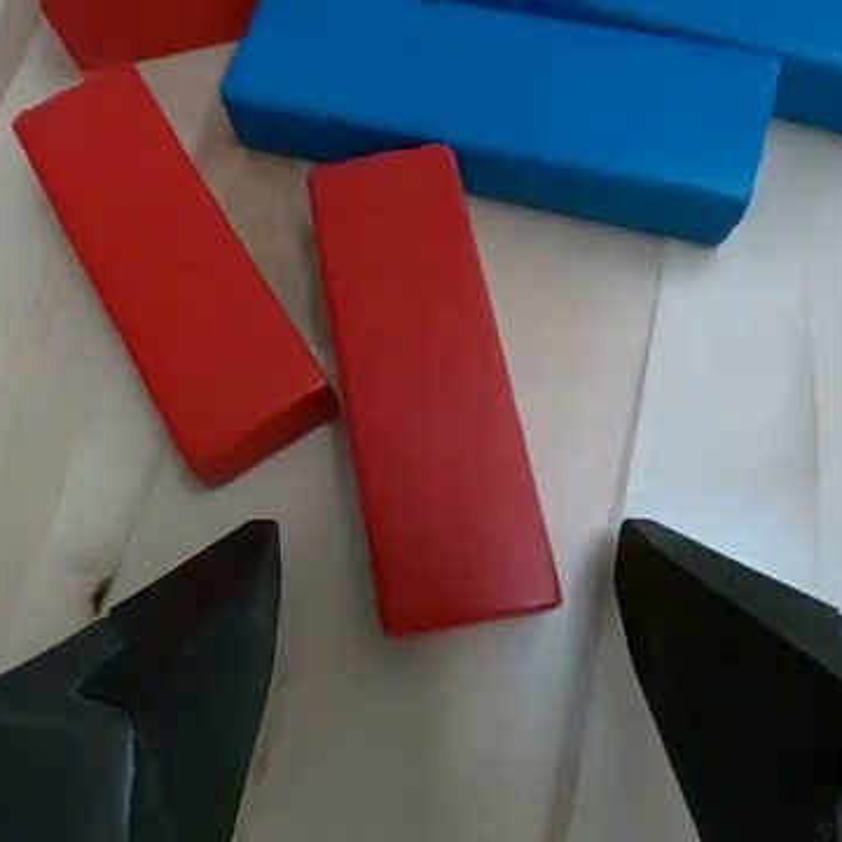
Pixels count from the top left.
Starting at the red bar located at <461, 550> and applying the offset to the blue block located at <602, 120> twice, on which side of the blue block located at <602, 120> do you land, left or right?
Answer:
right
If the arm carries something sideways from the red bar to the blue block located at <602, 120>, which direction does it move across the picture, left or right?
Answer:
right
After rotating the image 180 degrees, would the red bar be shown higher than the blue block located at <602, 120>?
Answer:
yes
